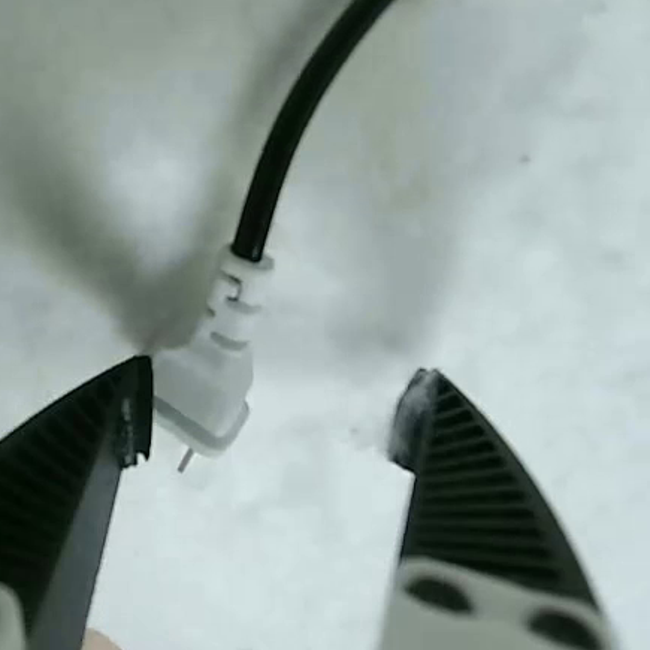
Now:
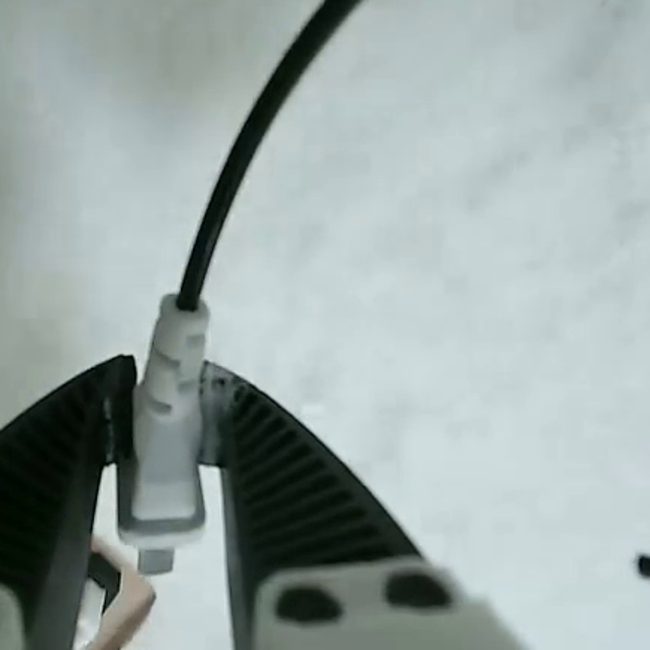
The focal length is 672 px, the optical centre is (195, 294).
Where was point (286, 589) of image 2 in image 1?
on the gripper
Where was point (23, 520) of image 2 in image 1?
on the gripper
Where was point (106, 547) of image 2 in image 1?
hidden
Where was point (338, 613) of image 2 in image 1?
on the gripper
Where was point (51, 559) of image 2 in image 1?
on the gripper
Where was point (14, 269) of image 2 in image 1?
out of view
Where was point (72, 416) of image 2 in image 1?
on the gripper
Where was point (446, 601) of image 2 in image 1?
on the gripper
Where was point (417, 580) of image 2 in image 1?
on the gripper
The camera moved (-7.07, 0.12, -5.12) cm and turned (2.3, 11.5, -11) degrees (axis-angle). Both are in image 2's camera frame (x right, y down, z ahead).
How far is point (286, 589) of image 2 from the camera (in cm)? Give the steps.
Match in image 1: it moves with the camera, so can't triangulate
Depth by eye: about 7.7 cm
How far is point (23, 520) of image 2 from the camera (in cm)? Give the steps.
Match in image 1: it moves with the camera, so can't triangulate
Depth by eye: about 9.0 cm
